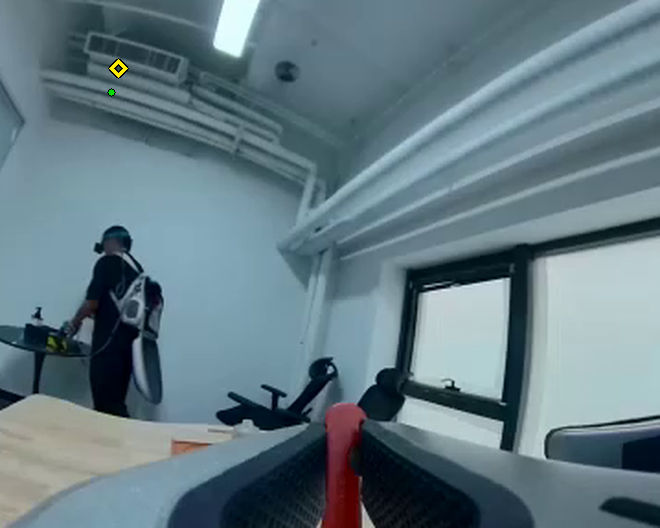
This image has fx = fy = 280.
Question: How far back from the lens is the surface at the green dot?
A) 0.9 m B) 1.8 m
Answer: B

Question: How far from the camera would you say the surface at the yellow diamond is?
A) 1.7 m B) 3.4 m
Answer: A

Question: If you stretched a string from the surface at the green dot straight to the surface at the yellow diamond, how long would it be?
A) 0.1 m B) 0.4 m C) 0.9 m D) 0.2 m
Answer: D

